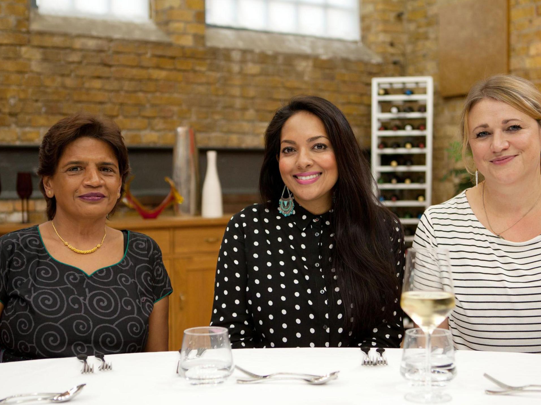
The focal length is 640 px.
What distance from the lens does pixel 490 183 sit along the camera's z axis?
200 cm

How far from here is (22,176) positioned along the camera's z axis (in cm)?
429

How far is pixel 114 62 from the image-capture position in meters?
5.27

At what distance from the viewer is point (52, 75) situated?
501 centimetres

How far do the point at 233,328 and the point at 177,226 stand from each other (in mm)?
2724

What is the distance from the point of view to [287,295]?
203cm

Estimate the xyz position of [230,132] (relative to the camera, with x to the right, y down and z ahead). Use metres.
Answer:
(-0.36, -0.62, 5.77)

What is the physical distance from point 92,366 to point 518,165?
4.34ft

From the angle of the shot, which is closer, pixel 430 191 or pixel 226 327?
pixel 226 327

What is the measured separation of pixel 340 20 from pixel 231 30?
4.26 ft

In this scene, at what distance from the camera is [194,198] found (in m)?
5.06

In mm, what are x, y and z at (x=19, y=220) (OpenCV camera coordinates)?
(-1870, 132, 4871)

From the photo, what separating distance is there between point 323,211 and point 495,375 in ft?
3.36

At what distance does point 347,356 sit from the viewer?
143 cm

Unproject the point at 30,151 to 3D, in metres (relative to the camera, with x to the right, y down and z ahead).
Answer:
(-1.83, -0.39, 4.99)

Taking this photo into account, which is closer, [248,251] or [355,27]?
[248,251]

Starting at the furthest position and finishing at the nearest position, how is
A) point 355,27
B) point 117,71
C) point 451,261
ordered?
point 355,27 > point 117,71 > point 451,261

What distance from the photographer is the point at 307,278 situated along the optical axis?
81.1 inches

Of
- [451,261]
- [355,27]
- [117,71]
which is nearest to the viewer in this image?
[451,261]

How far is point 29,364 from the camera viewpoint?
142cm

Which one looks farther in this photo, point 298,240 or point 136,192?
point 136,192

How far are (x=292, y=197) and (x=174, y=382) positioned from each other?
3.43 feet

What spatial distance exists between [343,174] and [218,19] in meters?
4.27
